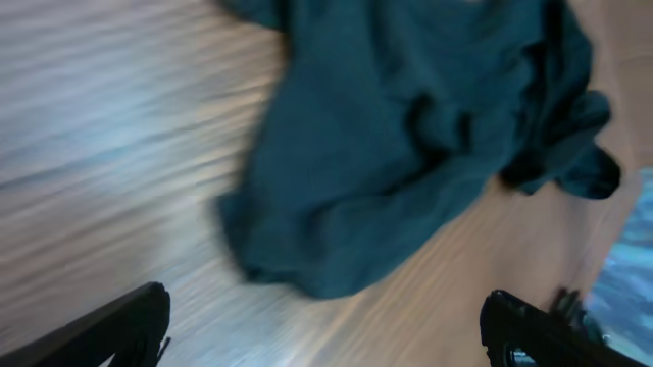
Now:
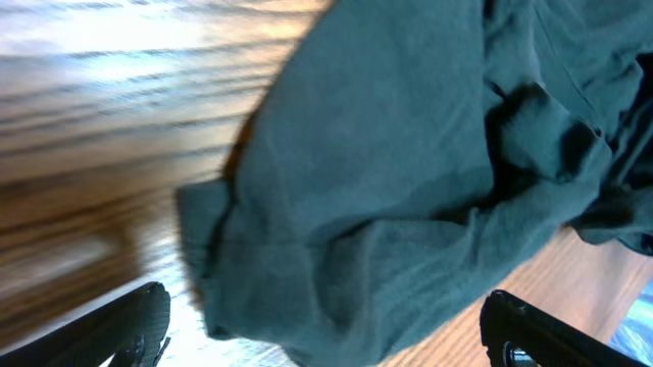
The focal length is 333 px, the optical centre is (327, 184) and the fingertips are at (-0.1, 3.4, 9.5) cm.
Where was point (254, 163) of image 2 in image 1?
[254, 179]
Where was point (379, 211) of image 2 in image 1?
[338, 196]
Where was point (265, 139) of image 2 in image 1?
[257, 164]
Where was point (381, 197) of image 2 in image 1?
[339, 187]
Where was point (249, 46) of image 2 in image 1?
[234, 112]
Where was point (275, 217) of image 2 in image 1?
[268, 210]
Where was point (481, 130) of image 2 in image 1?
[401, 131]
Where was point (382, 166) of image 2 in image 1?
[334, 166]
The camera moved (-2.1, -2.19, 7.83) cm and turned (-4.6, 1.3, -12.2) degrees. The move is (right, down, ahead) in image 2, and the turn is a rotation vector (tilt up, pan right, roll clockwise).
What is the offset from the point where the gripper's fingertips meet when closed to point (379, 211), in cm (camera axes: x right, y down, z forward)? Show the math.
Match in image 1: (338, 196)
Lens distortion: small
With the camera's turn undone = (338, 196) rotated by (4.6, -1.3, 12.2) degrees = (331, 171)
Parallax in x = 331 - 379 = -48 px
Pixels from centre = 331 - 327 = 4 px
Depth = (focal length * move right - pixels from centre * move ahead) / parallax = (333 * (-2.1) - 4 * 7.83) / (-48) = (-699.3 - 31.32) / (-48) = -730.62 / (-48) = 15.2 cm
Right of the camera = (x - centre x) * depth / focal length = (379 - 327) * 15.2 / 333 = 2.4 cm
Down from the camera = (y - centre y) * depth / focal length = (211 - 184) * 15.2 / 333 = 1.2 cm
Offset = (right, down, depth) - fingertips = (2.4, 1.2, 15.2) - (-0.1, 3.4, 9.5) = (2.5, -2.2, 5.7) cm
Between the fingers? no
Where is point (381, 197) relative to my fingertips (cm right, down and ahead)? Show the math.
Match in image 1: (339, 187)
Lens distortion: small
With the camera's turn undone = (339, 187) rotated by (4.6, -1.3, 12.2) degrees = (333, 162)
Parallax in x = 333 - 381 = -48 px
Pixels from centre = 333 - 327 = 6 px
Depth = (focal length * move right - pixels from centre * move ahead) / parallax = (333 * (-2.1) - 6 * 7.83) / (-48) = (-699.3 - 46.98) / (-48) = -746.28 / (-48) = 15.5 cm
Right of the camera = (x - centre x) * depth / focal length = (381 - 327) * 15.5 / 333 = 2.5 cm
Down from the camera = (y - centre y) * depth / focal length = (197 - 184) * 15.5 / 333 = 0.6 cm
Offset = (right, down, depth) - fingertips = (2.5, 0.6, 15.5) - (-0.1, 3.4, 9.5) = (2.6, -2.8, 6.0) cm
Between the fingers? no
